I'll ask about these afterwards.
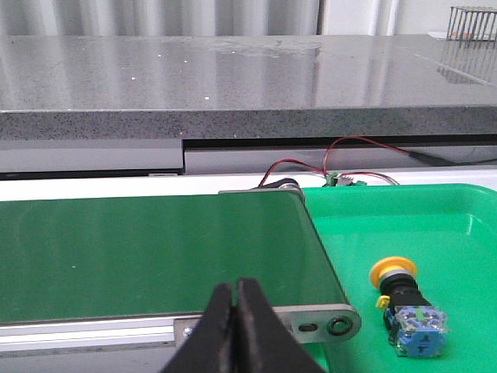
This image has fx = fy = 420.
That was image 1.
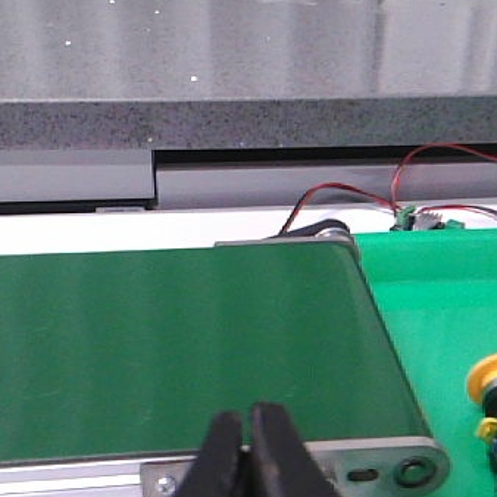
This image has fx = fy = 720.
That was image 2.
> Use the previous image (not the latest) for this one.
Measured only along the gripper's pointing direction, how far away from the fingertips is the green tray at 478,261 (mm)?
246
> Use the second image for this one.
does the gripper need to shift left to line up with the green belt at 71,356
Yes
